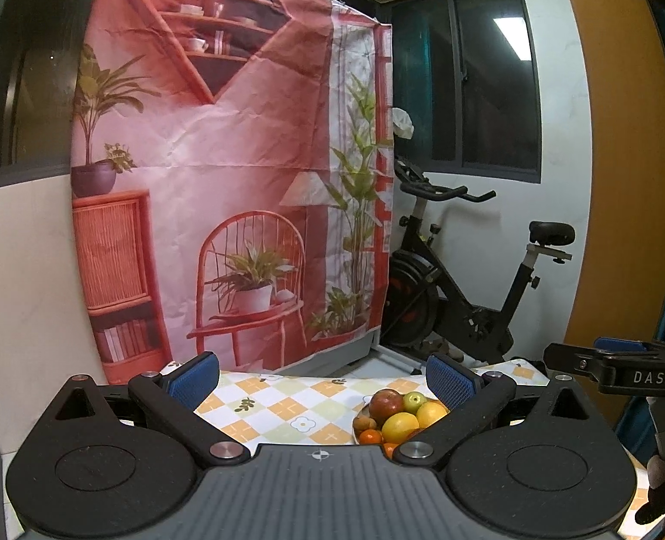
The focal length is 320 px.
> What is the distance between the camera and the red printed backdrop located at (225,182) in cm?
88.6
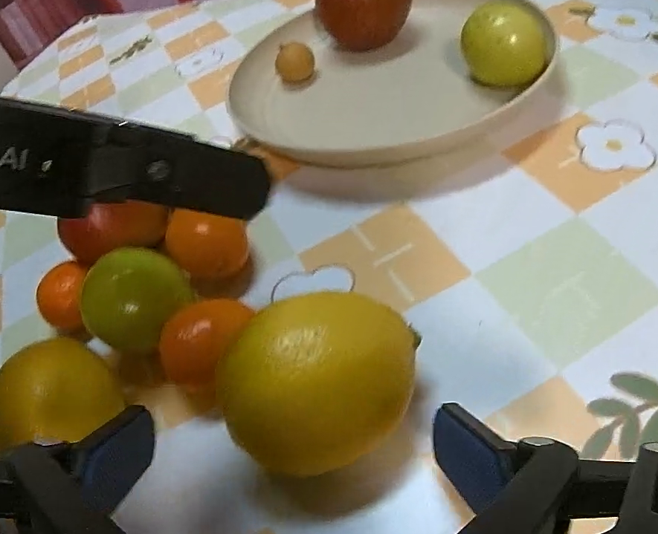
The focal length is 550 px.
> What is the distance between the camera and the big lemon located at (319,384) in cm?
15.1
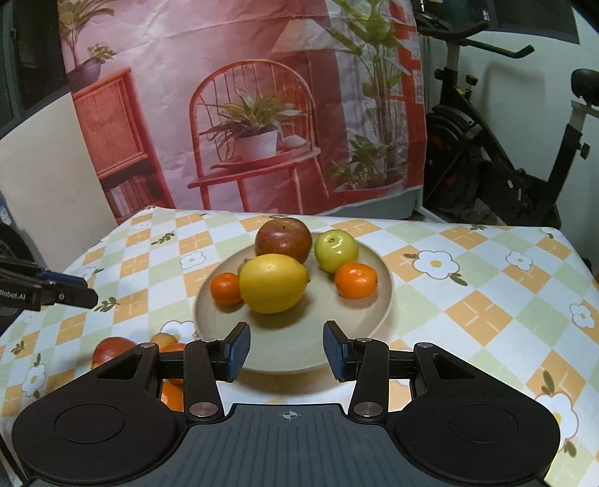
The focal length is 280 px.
> What is the distance between the camera and the red printed backdrop located at (243,112) in cm?
77.7
